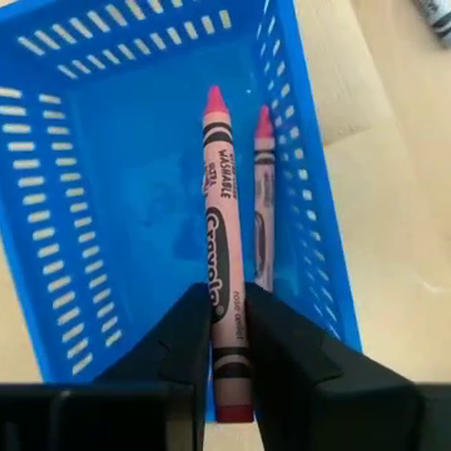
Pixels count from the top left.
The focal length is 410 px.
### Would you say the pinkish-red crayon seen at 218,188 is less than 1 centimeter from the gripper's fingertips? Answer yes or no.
no

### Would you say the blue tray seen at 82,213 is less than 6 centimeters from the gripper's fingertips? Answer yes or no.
no

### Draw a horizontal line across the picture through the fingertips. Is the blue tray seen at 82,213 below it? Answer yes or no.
no

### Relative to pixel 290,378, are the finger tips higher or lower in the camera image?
higher

